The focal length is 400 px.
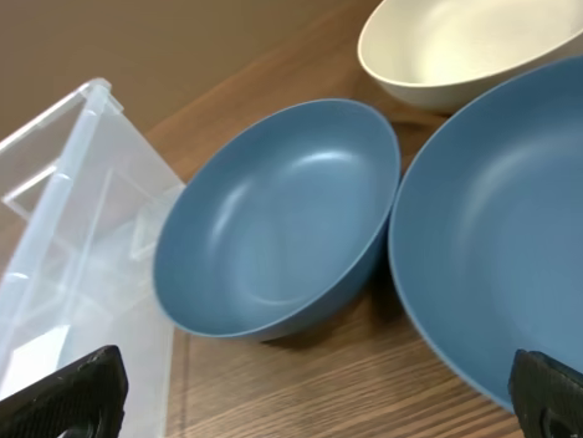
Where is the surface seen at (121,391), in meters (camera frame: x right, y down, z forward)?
(-0.039, 0.040, 0.097)

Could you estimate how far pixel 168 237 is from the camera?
13.01 inches

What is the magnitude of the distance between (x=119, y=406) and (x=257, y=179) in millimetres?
283

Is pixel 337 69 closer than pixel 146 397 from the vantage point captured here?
No

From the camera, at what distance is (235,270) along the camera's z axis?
1.097ft

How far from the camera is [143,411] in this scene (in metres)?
0.264

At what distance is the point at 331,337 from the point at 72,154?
213mm

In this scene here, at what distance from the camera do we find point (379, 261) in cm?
23.0

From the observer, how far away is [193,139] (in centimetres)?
52.6

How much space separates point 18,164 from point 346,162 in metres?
0.326

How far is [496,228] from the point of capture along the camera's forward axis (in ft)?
0.759

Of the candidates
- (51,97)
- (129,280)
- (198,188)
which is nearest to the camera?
(129,280)

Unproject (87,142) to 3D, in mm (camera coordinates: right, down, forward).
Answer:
(-147, -56, 306)

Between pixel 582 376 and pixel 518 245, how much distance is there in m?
0.164

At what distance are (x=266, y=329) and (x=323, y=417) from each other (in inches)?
2.37

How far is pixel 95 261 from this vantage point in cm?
27.4

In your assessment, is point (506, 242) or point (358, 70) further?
point (358, 70)

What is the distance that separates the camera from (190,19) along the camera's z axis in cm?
54.9

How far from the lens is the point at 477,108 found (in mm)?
231

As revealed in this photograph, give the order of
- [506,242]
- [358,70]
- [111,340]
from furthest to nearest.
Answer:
[358,70] > [111,340] > [506,242]

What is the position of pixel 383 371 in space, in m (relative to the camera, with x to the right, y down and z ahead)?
(0.051, 0.084, 0.219)

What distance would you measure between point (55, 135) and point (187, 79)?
23.7 centimetres

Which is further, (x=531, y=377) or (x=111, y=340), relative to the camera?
(x=111, y=340)
